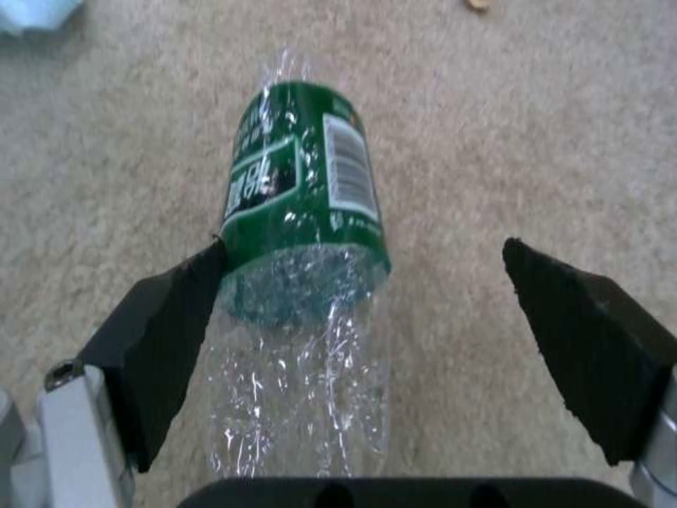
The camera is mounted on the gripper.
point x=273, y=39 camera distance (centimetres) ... 22.0
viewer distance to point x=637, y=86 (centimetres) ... 24.0
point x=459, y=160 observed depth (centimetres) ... 20.2
